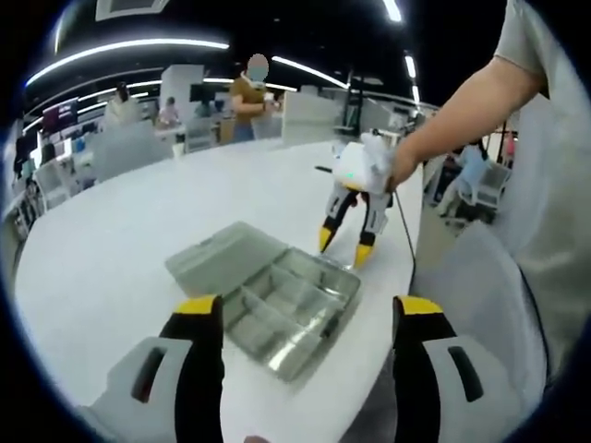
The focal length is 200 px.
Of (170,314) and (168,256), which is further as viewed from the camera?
(168,256)

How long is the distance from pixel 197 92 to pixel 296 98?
288.5 centimetres

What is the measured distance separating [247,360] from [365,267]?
250 mm

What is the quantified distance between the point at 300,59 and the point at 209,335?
5.118 m

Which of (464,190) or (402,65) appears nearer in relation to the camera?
(464,190)

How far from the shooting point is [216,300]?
9.3cm

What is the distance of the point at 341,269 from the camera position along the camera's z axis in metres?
0.258

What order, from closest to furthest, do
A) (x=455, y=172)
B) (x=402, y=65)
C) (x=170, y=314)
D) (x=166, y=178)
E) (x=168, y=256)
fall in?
(x=170, y=314) → (x=168, y=256) → (x=166, y=178) → (x=455, y=172) → (x=402, y=65)

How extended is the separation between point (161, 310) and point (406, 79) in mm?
5519

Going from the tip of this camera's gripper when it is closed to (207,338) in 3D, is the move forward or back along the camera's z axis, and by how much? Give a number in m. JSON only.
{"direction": "back", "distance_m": 0.060}

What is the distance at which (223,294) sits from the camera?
223mm

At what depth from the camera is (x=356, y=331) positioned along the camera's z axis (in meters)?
0.221

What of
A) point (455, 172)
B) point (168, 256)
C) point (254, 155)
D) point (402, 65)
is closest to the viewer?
point (168, 256)

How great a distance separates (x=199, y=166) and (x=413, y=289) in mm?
874

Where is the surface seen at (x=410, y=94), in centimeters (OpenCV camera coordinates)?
(267.9, -303.4, 373.3)

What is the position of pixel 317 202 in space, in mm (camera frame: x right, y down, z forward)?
(35, -33, 540)

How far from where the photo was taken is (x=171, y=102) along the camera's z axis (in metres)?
2.819

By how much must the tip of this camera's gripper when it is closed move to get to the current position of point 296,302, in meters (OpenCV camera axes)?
(-0.008, 0.074, 0.135)

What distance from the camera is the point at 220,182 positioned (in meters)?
0.610

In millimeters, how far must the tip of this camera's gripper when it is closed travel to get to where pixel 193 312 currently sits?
70

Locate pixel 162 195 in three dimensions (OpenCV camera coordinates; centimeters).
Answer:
(-44.9, -6.1, 49.7)

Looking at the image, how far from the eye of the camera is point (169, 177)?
2.070 ft

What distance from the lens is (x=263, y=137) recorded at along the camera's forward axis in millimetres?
1466

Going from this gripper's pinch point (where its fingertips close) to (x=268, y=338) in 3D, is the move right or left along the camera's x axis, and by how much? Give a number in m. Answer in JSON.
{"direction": "left", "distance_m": 0.042}

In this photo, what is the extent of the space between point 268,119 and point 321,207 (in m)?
1.233

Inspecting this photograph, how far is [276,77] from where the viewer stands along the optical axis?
3761 mm

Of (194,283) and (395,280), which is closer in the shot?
(194,283)
